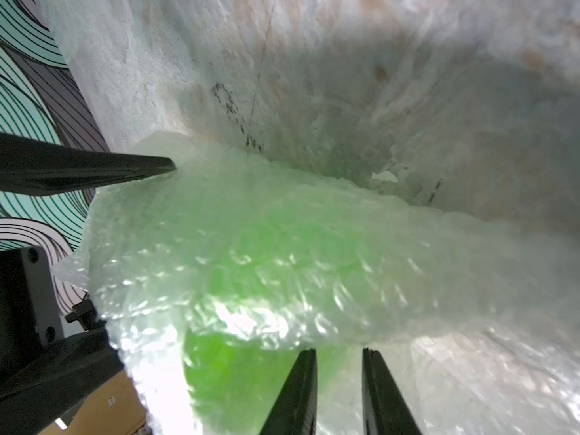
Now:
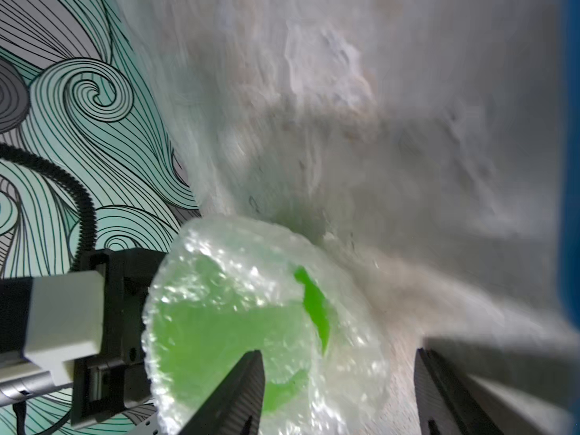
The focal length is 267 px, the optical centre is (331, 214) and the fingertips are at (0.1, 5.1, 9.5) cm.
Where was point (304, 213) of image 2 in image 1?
[346, 138]
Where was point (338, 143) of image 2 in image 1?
[493, 65]
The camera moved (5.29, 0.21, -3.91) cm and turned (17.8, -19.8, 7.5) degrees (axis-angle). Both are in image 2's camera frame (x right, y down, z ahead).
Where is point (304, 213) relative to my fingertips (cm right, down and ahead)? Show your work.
Same point in image 1: (346, 138)
Lens distortion: small
Corrected for the turn = (346, 138) rotated by (-17.8, 19.8, -7.5) degrees = (437, 213)
Disparity in x = 437 - 304 = 133 px
Pixels from centre = 437 - 331 = 106 px
Depth = (focal length · move right - pixels from centre · move ahead) / disparity = (267 · 5.29 - 106 · (-3.91)) / 133 = (1412.43 - (-414.46)) / 133 = 1826.89 / 133 = 13.7 cm
Right of the camera = (x - centre x) · depth / focal length = (304 - 331) · 13.7 / 267 = -1.4 cm
Down from the camera = (y - centre y) · depth / focal length = (213 - 214) · 13.7 / 267 = -0.1 cm
Offset = (right, down, depth) - fingertips = (-1.4, -0.1, 13.7) - (0.1, 5.1, 9.5) = (-1.5, -5.2, 4.2) cm
Between the fingers? no
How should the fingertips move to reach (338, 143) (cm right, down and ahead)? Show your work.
Same point in image 1: (493, 65)
Lens distortion: small
Corrected for the turn = (493, 65) rotated by (-17.8, 19.8, -7.5) degrees = (596, 106)
Disparity in x = 596 - 338 = 258 px
Pixels from centre = 596 - 331 = 265 px
Depth = (focal length · move right - pixels from centre · move ahead) / disparity = (267 · 5.29 - 265 · (-3.91)) / 258 = (1412.43 - (-1036.15)) / 258 = 2448.58 / 258 = 9.5 cm
Right of the camera = (x - centre x) · depth / focal length = (338 - 331) · 9.5 / 267 = 0.2 cm
Down from the camera = (y - centre y) · depth / focal length = (143 - 214) · 9.5 / 267 = -2.5 cm
Offset = (right, down, depth) - fingertips = (0.2, -2.5, 9.5) - (0.1, 5.1, 9.5) = (0.1, -7.6, 0.0) cm
Between the fingers? no
